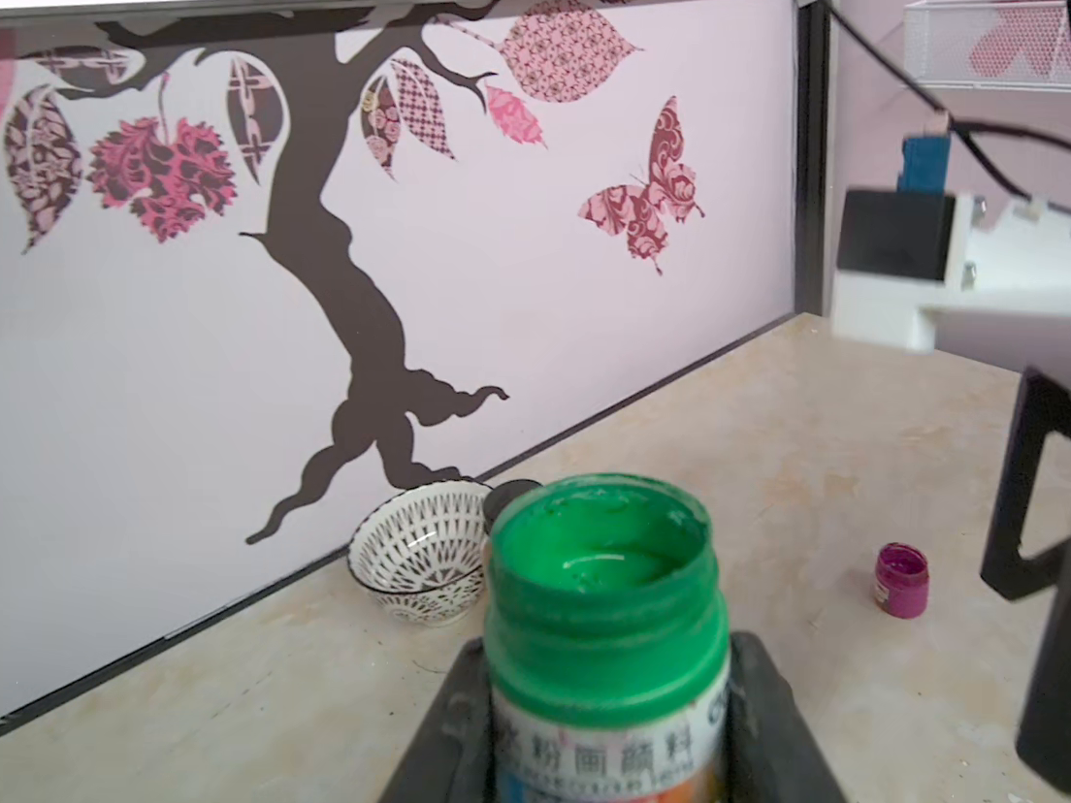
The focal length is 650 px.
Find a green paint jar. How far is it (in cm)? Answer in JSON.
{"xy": [608, 613], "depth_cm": 7.2}
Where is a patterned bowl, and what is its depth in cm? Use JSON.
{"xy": [414, 553], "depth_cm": 50.0}
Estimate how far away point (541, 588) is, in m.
0.075
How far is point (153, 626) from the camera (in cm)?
50.5
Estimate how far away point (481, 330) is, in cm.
63.9
